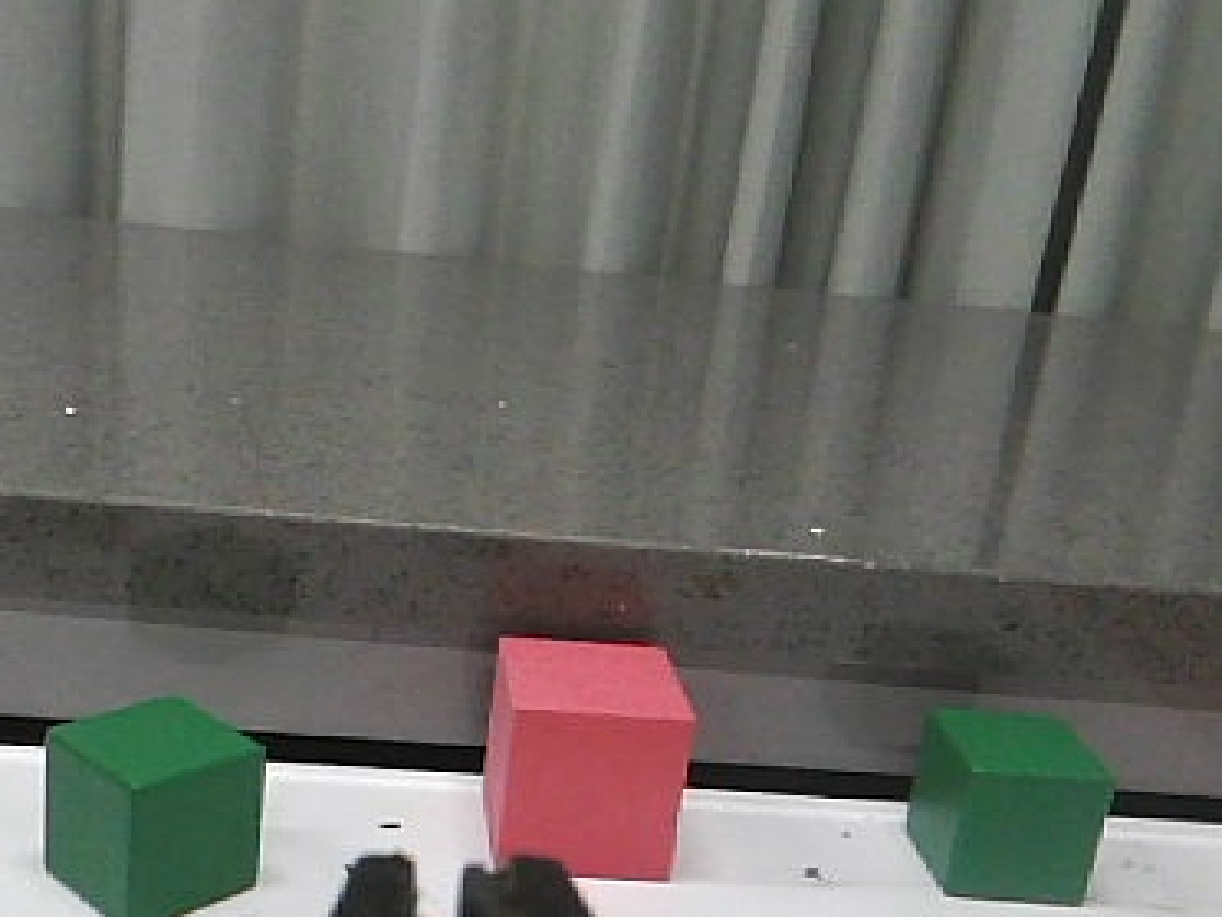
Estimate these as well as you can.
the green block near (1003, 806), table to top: 5.0 cm.
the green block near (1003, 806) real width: 6.5 cm.
